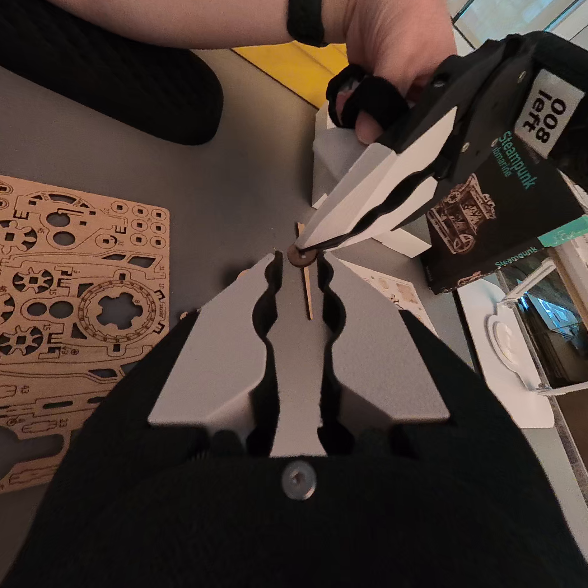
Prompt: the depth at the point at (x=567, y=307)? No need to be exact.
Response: About 272 centimeters.

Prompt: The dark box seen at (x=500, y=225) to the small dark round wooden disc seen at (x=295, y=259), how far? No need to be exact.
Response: It comes to 29 centimeters.

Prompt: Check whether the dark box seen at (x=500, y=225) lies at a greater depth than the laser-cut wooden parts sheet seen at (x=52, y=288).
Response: yes

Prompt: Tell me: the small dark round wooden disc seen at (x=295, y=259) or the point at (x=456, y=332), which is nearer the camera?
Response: The closer one is the small dark round wooden disc seen at (x=295, y=259).

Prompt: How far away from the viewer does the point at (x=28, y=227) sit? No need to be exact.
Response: Maybe 17 centimeters.

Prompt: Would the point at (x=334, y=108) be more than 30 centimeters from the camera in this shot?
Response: no

